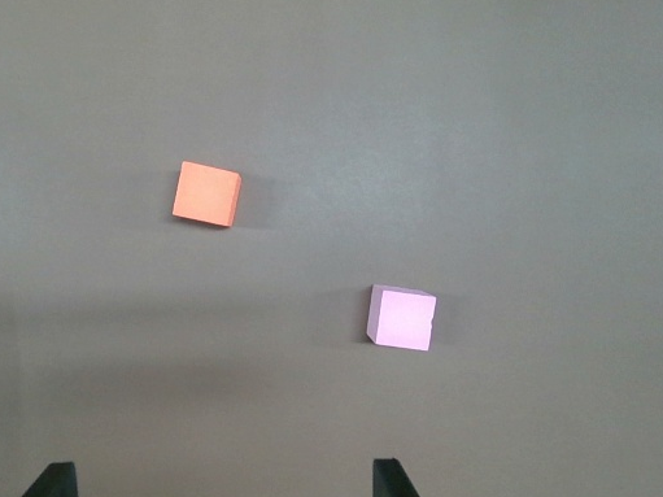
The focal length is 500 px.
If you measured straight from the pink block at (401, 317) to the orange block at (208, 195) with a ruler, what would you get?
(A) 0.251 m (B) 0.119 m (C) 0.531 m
A

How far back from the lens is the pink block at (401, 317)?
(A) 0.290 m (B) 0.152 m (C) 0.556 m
C

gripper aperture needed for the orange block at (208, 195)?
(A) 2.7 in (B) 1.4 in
A

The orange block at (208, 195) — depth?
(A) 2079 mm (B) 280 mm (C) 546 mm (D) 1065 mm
C

